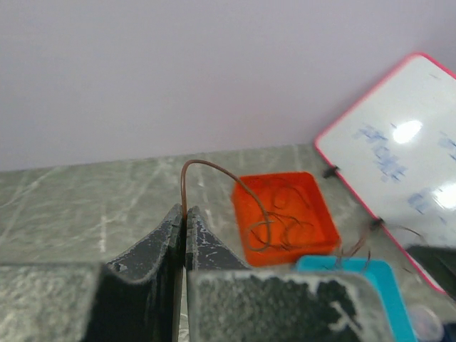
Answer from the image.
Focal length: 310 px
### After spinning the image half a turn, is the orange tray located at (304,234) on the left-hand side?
Yes.

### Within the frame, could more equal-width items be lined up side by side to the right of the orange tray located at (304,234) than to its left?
No.

